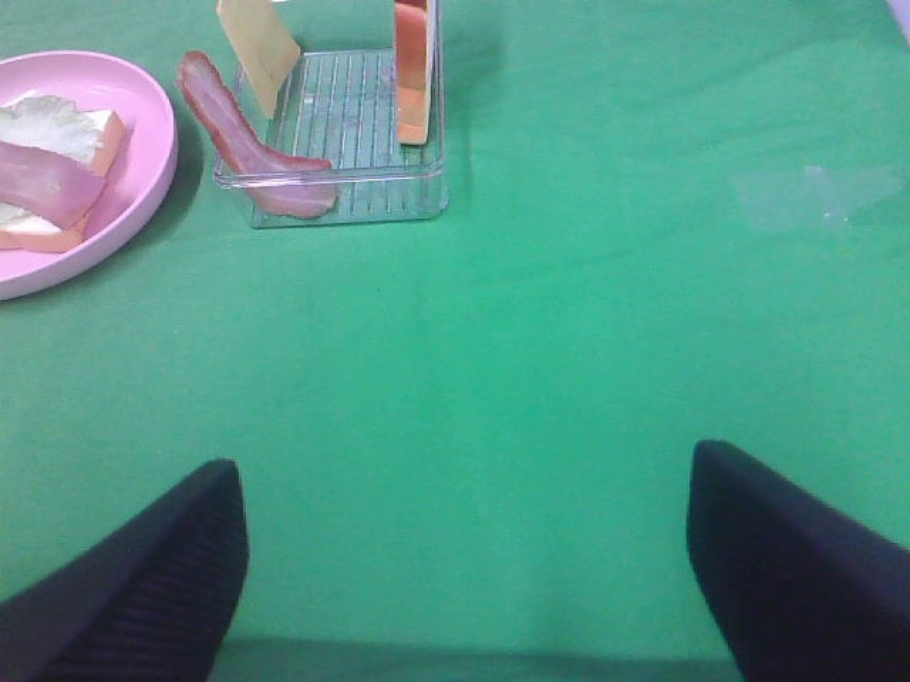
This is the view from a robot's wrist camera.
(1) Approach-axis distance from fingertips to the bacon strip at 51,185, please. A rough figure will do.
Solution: 13 inches.
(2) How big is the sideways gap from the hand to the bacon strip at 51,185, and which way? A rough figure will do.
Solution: 9 inches to the left.
